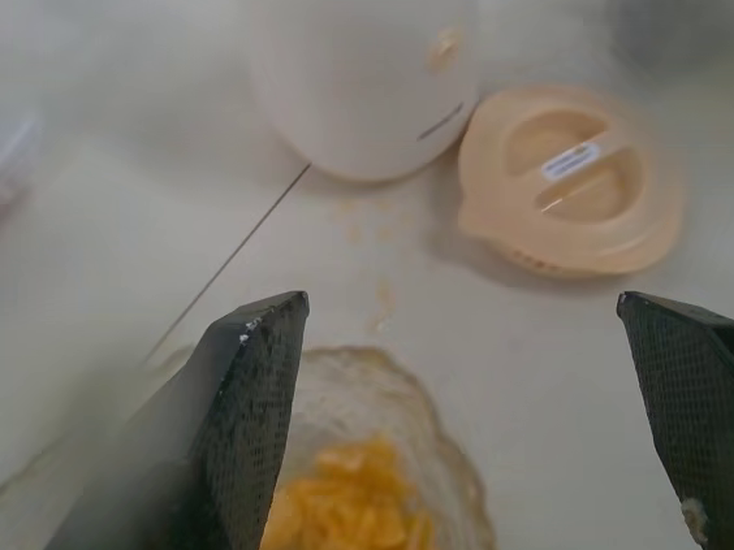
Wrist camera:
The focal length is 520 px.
For someone facing the lens head-on, which arm, left or right, could reach the lid without crossing their body?
left
Moving the lid away from the photo's centre by pushing: which side is the pusher on, left or right?
left
